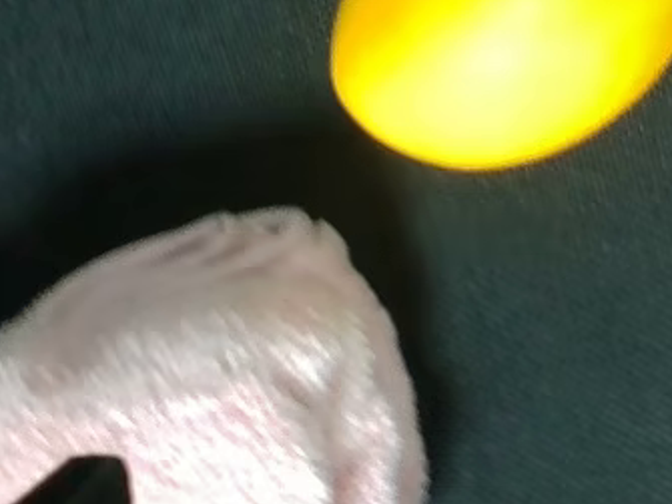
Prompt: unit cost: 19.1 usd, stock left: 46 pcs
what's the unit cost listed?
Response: the unit cost is 19.1 usd.

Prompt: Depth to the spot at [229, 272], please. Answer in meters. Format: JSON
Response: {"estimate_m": 0.229}

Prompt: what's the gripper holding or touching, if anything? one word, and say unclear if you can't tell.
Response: unclear

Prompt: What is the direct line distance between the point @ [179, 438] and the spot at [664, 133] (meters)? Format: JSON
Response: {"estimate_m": 0.110}

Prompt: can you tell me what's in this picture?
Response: a fuzzy pale pink item and a shiny yellow, rounded object sit on a dark fabric-like surface, with a bit of something black at the bottom left edge.

